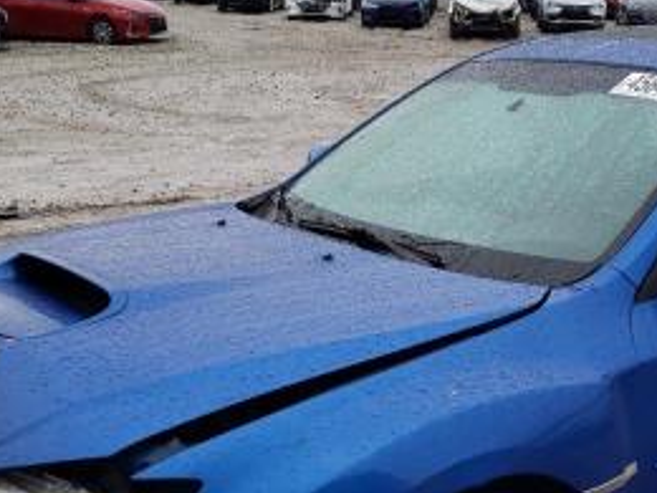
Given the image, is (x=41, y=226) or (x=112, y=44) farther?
(x=112, y=44)

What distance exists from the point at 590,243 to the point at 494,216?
33 cm

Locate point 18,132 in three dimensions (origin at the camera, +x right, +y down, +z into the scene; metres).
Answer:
(-3.40, -1.25, 15.40)

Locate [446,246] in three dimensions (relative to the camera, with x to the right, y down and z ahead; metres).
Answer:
(0.31, 0.00, 3.43)

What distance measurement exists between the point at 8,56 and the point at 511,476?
2403 cm

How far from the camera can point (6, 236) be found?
9486mm

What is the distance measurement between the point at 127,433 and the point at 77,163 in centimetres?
1065

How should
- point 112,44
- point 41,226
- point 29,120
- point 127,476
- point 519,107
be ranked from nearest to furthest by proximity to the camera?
1. point 127,476
2. point 519,107
3. point 41,226
4. point 29,120
5. point 112,44

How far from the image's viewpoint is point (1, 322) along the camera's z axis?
316 cm

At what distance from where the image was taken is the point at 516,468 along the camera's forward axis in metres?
2.81

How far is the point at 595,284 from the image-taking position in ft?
10.2

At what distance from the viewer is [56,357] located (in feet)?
9.54

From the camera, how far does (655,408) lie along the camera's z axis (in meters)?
3.08

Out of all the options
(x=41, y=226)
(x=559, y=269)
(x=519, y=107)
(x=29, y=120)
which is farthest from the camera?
(x=29, y=120)

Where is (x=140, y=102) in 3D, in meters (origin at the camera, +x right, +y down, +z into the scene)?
(-2.53, -1.95, 18.69)

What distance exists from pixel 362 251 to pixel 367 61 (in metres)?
22.0

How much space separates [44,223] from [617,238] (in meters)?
7.29

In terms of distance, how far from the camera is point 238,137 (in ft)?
49.6

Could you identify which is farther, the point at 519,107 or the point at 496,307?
the point at 519,107

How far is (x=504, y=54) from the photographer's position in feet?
14.4

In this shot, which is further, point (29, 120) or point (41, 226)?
point (29, 120)

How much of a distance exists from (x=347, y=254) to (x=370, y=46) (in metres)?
25.7

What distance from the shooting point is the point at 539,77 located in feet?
13.3
